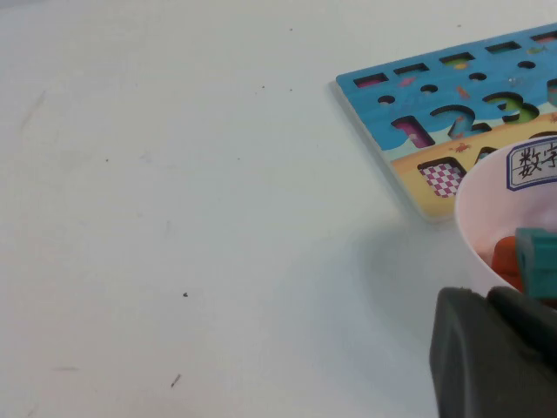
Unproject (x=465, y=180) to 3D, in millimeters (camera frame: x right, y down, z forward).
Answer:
(84, -15, 241)

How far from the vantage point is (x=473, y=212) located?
0.812ft

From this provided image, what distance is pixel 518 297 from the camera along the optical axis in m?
0.107

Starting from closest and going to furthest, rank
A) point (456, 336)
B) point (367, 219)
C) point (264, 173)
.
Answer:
point (456, 336) → point (367, 219) → point (264, 173)

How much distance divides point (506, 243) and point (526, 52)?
0.221 metres

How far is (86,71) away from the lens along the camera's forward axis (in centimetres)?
48.9

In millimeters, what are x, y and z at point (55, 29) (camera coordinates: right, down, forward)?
(-244, -201, 579)

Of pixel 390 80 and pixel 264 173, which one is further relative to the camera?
pixel 390 80

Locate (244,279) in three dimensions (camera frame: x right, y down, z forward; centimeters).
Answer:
(-1.8, 3.5, 27.8)

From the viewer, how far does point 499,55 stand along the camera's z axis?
1.339 ft

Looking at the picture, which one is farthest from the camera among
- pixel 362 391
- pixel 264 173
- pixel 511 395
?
pixel 264 173

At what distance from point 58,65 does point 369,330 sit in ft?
1.352

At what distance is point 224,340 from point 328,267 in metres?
0.065

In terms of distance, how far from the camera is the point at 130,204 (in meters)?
0.338

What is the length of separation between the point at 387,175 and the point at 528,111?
0.108m

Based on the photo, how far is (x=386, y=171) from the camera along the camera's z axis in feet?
1.075

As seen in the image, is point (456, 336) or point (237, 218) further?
point (237, 218)

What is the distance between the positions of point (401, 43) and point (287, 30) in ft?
0.371

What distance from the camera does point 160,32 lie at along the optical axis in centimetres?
53.6

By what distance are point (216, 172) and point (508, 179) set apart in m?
0.178

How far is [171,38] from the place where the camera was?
0.522 meters

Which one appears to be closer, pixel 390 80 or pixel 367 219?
pixel 367 219

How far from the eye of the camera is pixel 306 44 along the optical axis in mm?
473
